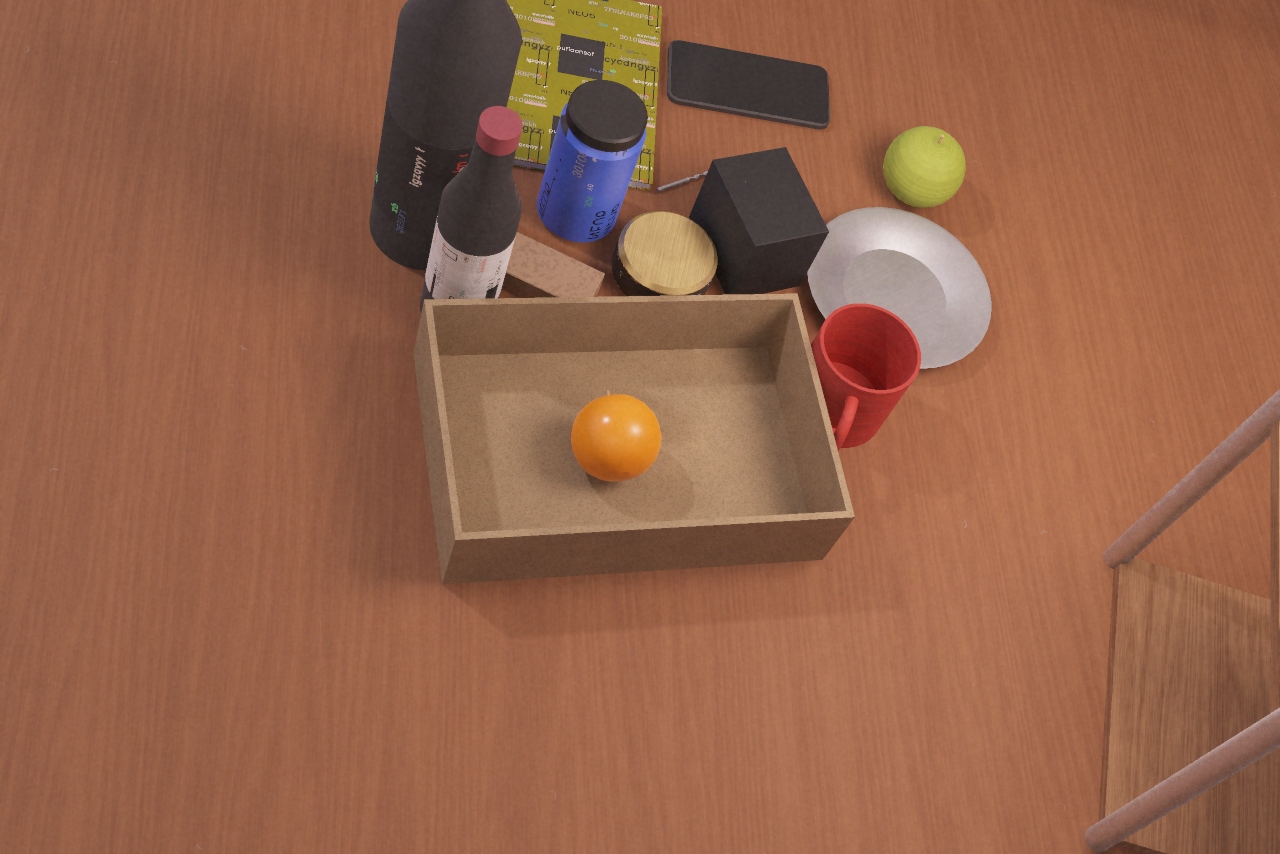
1. Is the camera more than 1.8 ft away from the bottle at pixel [477, 216]?
Options: No | Yes
Yes
2. Of the can at pixel [663, 256] and point [998, 140], which is a longer way from the camera?
Options: the can at pixel [663, 256] | point [998, 140]
point [998, 140]
3. What's the camera depth reading for the plate at pixel [905, 279]?
Options: 4.7 ft | 2.2 ft
4.7 ft
